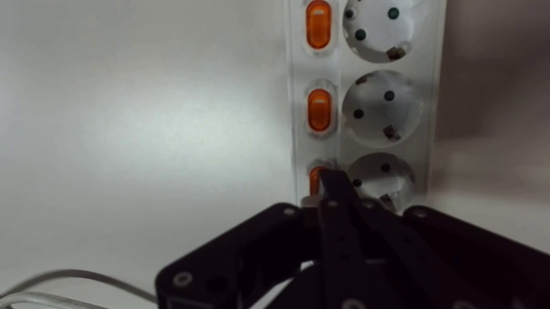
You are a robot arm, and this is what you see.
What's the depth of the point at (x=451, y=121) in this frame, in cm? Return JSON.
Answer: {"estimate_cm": 20.2}
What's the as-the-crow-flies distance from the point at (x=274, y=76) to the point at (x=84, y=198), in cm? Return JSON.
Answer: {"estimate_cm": 17.7}
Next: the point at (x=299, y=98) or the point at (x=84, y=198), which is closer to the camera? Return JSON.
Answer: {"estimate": "point at (x=299, y=98)"}
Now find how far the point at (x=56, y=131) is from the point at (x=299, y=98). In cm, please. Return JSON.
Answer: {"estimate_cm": 18.5}
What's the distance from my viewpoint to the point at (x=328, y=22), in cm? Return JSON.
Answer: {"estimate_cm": 15.3}
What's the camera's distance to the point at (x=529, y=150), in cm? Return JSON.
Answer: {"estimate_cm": 20.3}
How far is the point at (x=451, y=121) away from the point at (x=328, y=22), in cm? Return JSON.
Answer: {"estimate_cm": 10.8}
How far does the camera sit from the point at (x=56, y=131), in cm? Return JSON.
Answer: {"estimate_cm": 23.0}
